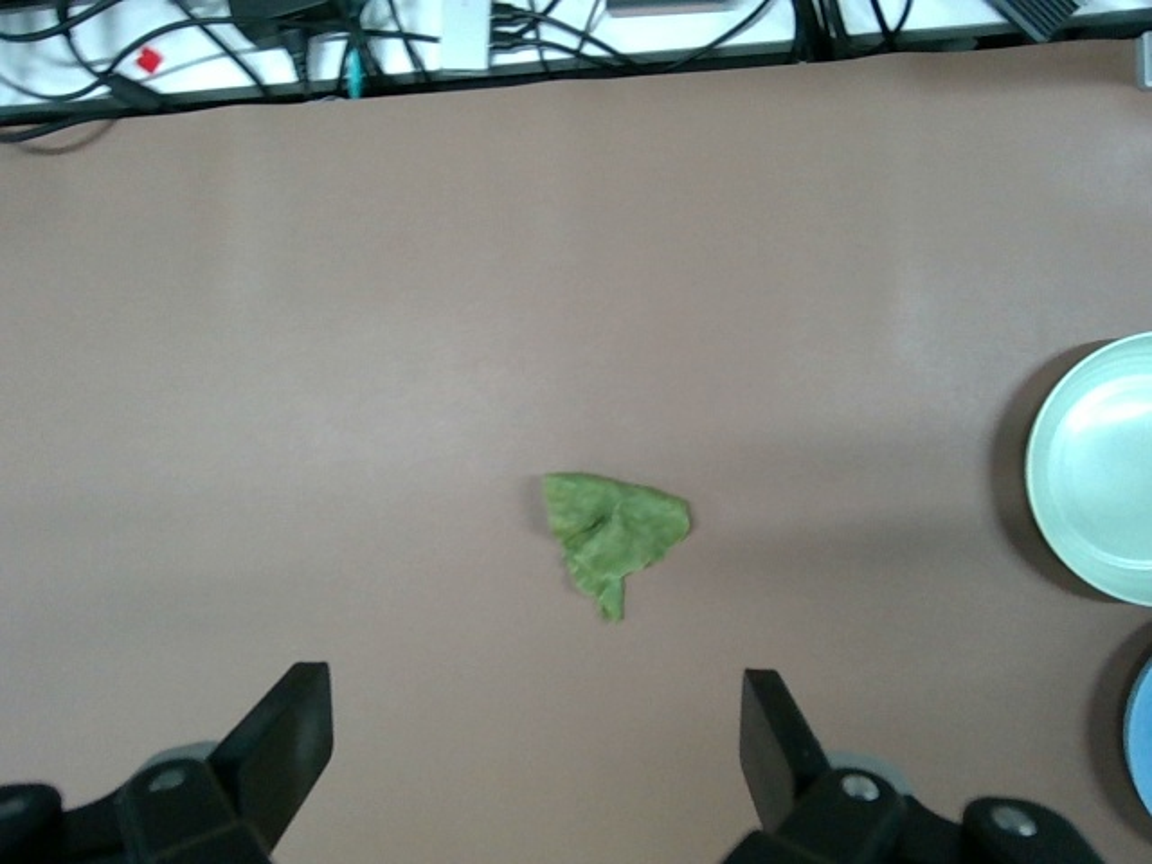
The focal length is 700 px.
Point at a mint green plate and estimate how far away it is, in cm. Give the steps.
Pixel: (1089, 445)
Endpoints: (1089, 357), (1089, 582)
Size in pixels = 582 - 357 = 225 px
Real size ~ 16.2 cm
Depth = focal length * real size / size in pixels = 700 * 16.2 / 225 = 50.4 cm
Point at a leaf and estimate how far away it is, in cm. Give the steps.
Pixel: (614, 526)
Endpoints: (543, 481), (650, 564)
Size in pixels = sqrt((650 - 543)**2 + (564 - 481)**2) = 135 px
Real size ~ 10.2 cm
Depth = focal length * real size / size in pixels = 700 * 10.2 / 135 = 52.9 cm
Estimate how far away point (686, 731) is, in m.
0.533
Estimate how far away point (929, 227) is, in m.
0.525
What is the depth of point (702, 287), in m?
0.533
